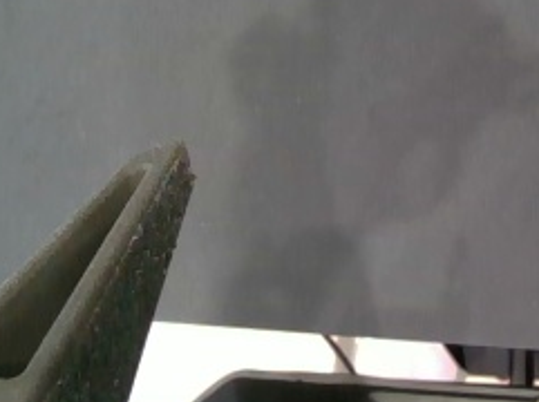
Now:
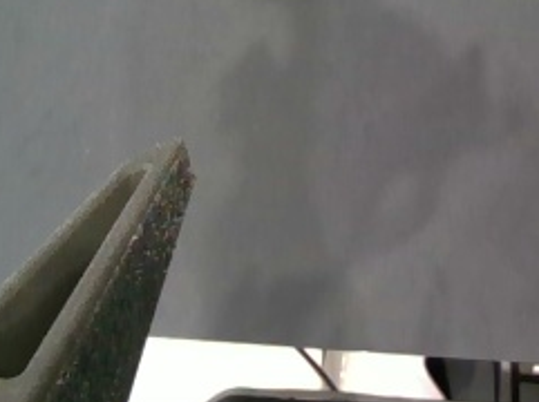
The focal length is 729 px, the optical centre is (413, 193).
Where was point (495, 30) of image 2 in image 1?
[508, 8]
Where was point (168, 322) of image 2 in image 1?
[173, 306]
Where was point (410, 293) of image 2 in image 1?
[418, 280]
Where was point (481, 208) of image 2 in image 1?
[493, 195]
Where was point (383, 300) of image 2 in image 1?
[391, 287]
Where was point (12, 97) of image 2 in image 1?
[5, 80]
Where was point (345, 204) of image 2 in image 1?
[351, 190]
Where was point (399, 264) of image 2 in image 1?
[407, 251]
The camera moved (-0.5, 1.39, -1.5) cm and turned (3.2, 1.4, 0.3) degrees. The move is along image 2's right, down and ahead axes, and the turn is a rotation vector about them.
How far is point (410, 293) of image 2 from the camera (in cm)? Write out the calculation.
In image 1: (418, 280)
Lens distortion: small
With the camera's turn undone = (418, 280) rotated by (-3.2, -1.4, -0.3) degrees = (401, 322)
Parallax in y = 322 - 293 = 29 px
Pixels from centre = 322 - 193 = 129 px
Depth = (focal length × move down - pixels from centre × move ahead) / parallax = (729 × 1.39 - 129 × (-1.5)) / 29 = (1013.31 - (-193.5)) / 29 = 1206.81 / 29 = 41.6 cm
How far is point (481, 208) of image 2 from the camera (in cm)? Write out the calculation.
In image 1: (493, 195)
Lens distortion: small
With the camera's turn undone = (493, 195) rotated by (-3.2, -1.4, -0.3) degrees = (475, 235)
Parallax in y = 235 - 208 = 27 px
Pixels from centre = 235 - 193 = 42 px
Depth = (focal length × move down - pixels from centre × move ahead) / parallax = (729 × 1.39 - 42 × (-1.5)) / 27 = (1013.31 - (-63)) / 27 = 1076.31 / 27 = 39.9 cm
